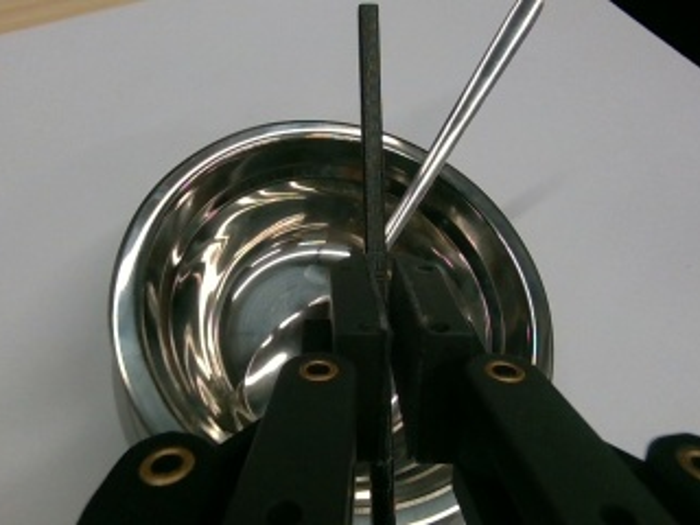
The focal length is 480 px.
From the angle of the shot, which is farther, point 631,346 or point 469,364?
point 631,346

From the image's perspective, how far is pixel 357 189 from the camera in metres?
0.192

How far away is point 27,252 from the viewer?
0.182 m

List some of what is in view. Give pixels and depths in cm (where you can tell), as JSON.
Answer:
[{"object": "silver tapered handle", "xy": [467, 103], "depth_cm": 18.0}, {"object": "thin black rod", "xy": [370, 132]}, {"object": "shiny steel bowl", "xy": [138, 252], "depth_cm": 13.8}]

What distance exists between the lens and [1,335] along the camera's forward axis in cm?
16.5

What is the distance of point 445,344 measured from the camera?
7.7 cm

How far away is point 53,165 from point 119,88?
55mm

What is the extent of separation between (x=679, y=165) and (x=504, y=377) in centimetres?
31.1

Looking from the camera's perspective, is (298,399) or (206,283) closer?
(298,399)

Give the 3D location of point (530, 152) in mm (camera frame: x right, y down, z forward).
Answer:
(105, -65, 279)

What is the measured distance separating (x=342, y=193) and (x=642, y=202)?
7.70 inches

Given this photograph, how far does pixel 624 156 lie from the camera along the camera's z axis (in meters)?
0.298

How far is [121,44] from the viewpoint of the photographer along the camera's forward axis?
24.8cm

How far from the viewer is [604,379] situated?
0.215m

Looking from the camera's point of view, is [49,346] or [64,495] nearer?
[64,495]

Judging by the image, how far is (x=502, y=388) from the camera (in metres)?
0.068

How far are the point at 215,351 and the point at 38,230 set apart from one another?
9.2 cm

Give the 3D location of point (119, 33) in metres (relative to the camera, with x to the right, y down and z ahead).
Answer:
(-0.124, -0.123, 0.251)
